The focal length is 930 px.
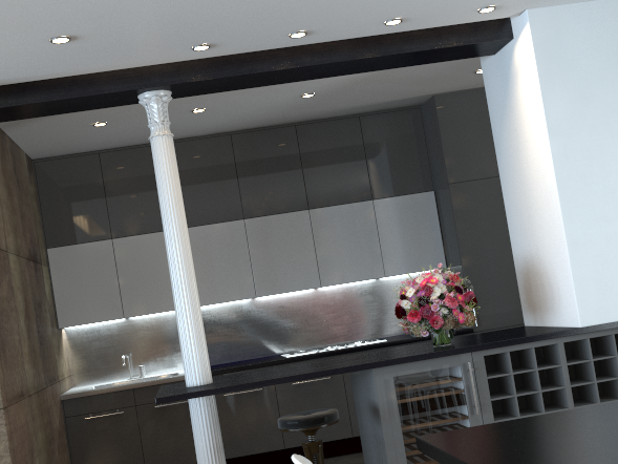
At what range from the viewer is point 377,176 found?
863 centimetres

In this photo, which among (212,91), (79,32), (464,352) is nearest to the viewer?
(79,32)

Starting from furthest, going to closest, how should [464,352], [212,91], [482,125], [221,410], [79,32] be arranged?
[482,125] → [221,410] → [212,91] → [464,352] → [79,32]

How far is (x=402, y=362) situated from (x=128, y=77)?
2528 millimetres

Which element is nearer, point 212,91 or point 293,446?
point 212,91

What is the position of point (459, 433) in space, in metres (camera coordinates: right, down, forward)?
(0.63, 0.85, 3.92)

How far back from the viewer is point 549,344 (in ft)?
19.6

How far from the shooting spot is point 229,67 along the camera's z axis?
6104 millimetres

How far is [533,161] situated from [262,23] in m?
2.11

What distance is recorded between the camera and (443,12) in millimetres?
5829

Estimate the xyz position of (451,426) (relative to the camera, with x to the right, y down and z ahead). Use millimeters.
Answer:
(894, 1222, 5838)

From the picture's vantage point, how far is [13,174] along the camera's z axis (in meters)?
7.11

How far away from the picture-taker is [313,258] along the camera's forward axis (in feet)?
27.8

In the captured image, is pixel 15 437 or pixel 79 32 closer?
pixel 79 32

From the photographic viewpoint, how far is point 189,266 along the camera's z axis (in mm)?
6097

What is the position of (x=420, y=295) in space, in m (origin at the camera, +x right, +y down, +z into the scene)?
(0.74, 0.42, 6.21)

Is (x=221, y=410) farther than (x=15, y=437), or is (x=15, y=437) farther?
(x=221, y=410)

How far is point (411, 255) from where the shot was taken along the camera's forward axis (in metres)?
8.60

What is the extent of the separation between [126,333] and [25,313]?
6.39 ft

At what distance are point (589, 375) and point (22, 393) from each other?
12.2ft

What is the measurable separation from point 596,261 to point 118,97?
3273mm

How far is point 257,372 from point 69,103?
87.1 inches

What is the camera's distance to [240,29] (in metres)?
5.47
